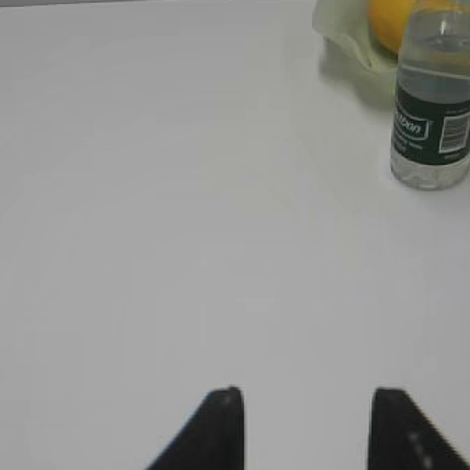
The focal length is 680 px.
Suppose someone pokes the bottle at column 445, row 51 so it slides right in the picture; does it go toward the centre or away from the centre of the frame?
away from the centre
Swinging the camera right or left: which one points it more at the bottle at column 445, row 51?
right
